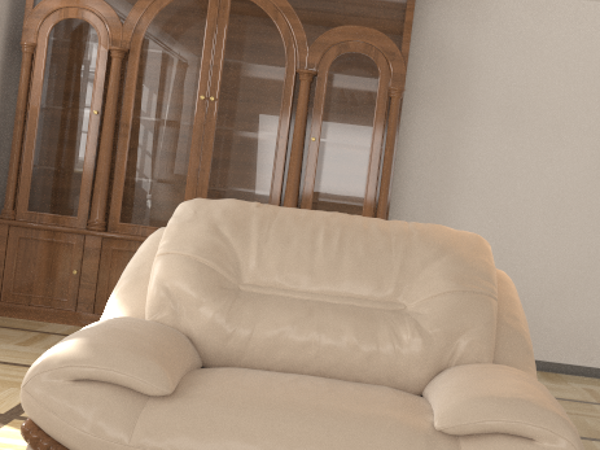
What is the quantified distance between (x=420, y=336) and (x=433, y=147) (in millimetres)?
4089

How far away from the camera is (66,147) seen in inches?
262

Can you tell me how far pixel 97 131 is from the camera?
6.63 metres

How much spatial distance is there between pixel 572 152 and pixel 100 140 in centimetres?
286

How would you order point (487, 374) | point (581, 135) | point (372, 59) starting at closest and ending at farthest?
point (487, 374), point (372, 59), point (581, 135)

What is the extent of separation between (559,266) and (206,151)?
2287 mm

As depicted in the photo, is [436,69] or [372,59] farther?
[436,69]

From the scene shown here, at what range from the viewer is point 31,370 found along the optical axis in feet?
8.71

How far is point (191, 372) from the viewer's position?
9.61ft

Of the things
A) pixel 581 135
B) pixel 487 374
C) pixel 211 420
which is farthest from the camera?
pixel 581 135

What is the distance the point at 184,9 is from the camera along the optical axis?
658 cm

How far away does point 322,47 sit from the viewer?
6.54 m

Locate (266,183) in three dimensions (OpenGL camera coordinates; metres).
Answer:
(-0.19, 0.24, -6.59)

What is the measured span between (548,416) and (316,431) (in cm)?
53

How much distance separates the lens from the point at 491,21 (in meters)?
7.04

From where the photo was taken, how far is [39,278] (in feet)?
21.8

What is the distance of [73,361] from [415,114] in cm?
471

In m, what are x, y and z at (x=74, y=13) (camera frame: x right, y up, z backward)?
(-1.30, 1.22, -6.61)

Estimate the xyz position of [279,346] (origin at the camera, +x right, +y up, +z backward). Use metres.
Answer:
(-0.06, -0.33, -3.12)

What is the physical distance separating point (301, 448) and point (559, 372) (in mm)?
4739

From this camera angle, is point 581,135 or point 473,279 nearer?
point 473,279

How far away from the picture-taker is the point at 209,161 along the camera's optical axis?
6595 millimetres

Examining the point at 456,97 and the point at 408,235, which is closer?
the point at 408,235
